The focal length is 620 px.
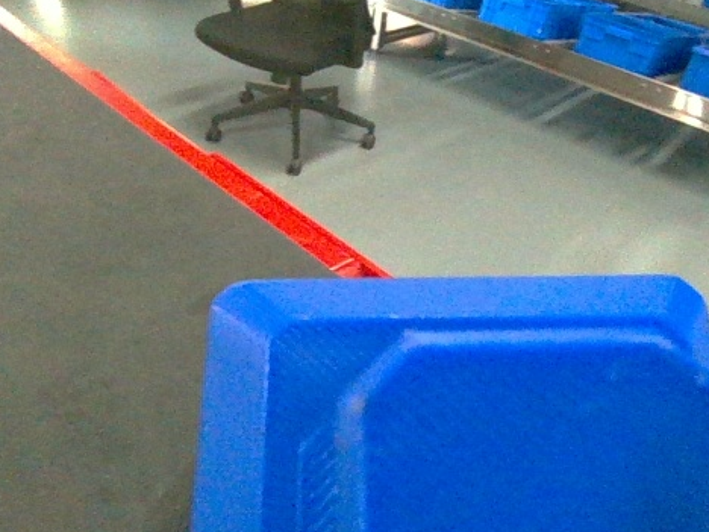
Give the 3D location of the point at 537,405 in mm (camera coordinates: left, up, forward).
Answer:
(-19, -15, 64)

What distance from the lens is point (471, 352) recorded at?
2.47 inches

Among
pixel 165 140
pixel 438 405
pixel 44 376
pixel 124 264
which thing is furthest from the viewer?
pixel 165 140

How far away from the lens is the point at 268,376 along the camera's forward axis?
0.073 metres

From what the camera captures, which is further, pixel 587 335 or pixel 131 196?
pixel 131 196

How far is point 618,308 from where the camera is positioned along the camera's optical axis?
7.7cm

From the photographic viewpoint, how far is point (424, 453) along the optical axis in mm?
61

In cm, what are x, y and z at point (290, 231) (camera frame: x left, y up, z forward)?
(5.8, 3.1, 55.2)

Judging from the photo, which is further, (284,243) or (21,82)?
(21,82)

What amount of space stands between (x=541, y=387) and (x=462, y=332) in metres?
0.010

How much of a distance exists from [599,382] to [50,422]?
0.373m

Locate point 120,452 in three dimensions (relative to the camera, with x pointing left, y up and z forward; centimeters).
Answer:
(13.5, -10.8, 35.3)

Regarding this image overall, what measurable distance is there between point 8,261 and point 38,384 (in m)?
0.142

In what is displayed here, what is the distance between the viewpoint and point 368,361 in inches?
3.03

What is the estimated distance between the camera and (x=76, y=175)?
591mm

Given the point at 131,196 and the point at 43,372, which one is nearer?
the point at 43,372

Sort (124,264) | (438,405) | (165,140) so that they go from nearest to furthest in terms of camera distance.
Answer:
(438,405)
(124,264)
(165,140)

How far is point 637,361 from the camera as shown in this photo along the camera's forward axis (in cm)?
6.3

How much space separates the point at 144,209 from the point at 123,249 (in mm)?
62

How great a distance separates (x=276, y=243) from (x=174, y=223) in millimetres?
93

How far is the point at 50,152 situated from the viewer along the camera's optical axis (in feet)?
2.039

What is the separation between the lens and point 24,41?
843 mm
